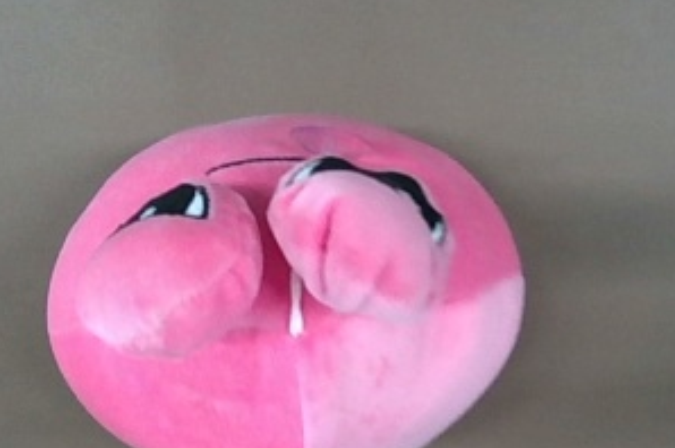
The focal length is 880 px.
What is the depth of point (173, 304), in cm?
21.9
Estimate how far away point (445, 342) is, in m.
0.31
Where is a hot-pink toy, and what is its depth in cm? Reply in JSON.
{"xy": [286, 295], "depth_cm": 26.7}
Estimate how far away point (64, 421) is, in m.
0.44
